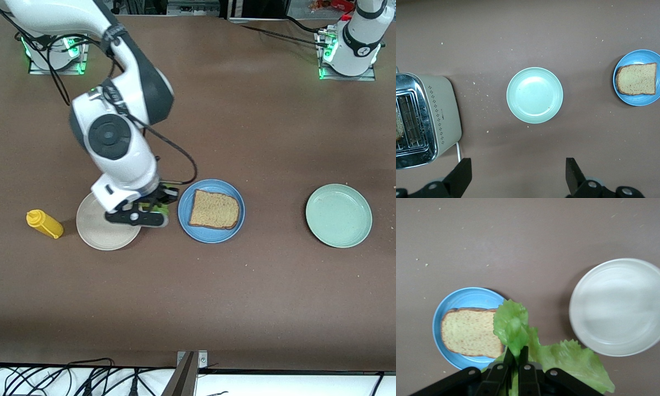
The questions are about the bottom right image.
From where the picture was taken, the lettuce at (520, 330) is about 5.9 inches away.
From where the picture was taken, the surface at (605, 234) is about 12.6 inches away.
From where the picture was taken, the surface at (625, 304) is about 13.0 inches away.
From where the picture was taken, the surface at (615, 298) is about 13.0 inches away.
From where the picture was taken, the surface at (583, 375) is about 6.3 inches away.
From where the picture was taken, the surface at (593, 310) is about 13.3 inches away.
